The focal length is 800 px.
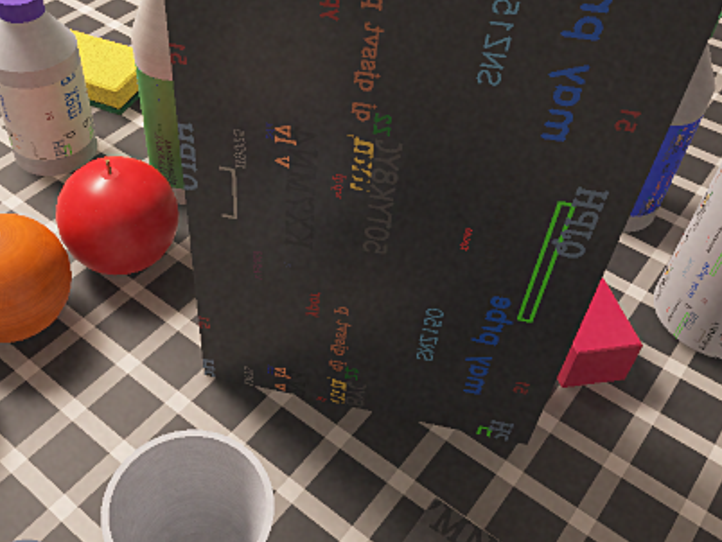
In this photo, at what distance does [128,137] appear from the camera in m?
0.598

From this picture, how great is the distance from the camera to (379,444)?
0.441 metres

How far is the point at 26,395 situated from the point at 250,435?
0.428ft

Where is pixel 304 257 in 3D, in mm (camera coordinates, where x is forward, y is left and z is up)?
(371, 27, 6)

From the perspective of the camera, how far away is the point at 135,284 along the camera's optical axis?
501 millimetres

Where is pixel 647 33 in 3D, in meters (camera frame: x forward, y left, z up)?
(0.265, -0.091, 0.076)

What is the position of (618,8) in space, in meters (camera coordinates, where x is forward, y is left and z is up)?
(0.260, -0.081, 0.083)

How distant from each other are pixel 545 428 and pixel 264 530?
7.68 inches

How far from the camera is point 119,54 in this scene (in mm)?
627

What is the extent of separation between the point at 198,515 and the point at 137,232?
17.0 cm

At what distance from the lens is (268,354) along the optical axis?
1.419 ft

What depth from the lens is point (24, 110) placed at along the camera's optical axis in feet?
1.702

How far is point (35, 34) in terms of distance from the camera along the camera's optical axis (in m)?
0.494

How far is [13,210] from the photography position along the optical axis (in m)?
0.536

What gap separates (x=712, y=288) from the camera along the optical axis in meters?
0.465

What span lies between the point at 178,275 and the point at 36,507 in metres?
0.169
